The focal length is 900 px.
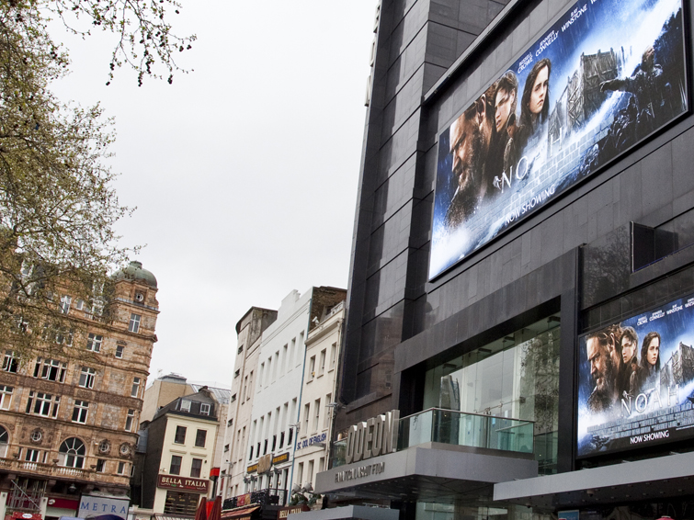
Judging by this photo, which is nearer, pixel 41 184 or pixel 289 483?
pixel 41 184

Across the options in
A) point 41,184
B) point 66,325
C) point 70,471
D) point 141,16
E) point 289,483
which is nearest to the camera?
point 141,16

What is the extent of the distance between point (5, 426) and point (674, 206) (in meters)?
64.5

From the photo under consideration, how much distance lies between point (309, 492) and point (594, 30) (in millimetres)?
26650

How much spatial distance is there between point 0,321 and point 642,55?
22.2m

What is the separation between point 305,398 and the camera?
53.7 metres

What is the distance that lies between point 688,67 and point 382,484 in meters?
16.2

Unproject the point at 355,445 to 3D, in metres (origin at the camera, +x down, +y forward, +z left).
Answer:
(6.88, 33.97, -0.51)

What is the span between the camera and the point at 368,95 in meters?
49.4

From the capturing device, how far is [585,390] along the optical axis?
2287 centimetres

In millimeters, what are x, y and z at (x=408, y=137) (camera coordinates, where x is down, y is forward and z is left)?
(-5856, 42617, -3122)

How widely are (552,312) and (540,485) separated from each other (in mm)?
6110

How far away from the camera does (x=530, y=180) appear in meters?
29.4

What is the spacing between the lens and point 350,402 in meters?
42.2

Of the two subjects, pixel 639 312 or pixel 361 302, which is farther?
pixel 361 302

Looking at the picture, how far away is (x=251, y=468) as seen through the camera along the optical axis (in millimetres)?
60435

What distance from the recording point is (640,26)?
80.8 feet

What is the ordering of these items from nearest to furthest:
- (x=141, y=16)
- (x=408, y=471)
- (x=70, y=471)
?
(x=141, y=16) < (x=408, y=471) < (x=70, y=471)

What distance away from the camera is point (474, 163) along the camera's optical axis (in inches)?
1354

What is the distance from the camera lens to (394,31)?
48335 millimetres

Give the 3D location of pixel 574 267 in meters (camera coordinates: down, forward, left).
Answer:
(0.22, 24.63, -6.50)

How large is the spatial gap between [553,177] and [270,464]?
33.5m

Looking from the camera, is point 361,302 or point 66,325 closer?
point 66,325
